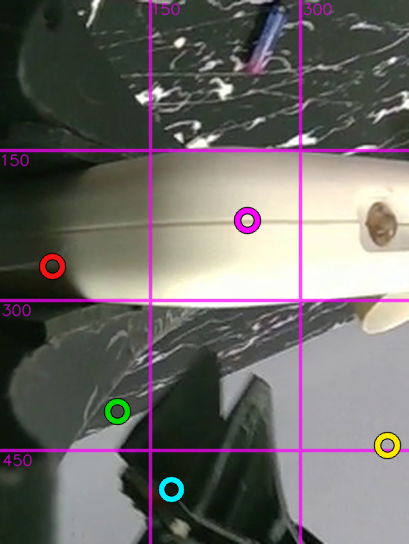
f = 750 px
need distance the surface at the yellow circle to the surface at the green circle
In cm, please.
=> 32.9
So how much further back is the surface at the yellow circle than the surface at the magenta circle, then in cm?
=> 80.9
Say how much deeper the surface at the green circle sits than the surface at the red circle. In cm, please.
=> 69.6
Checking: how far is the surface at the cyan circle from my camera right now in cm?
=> 43.1
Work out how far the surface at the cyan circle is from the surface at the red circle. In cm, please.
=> 36.2
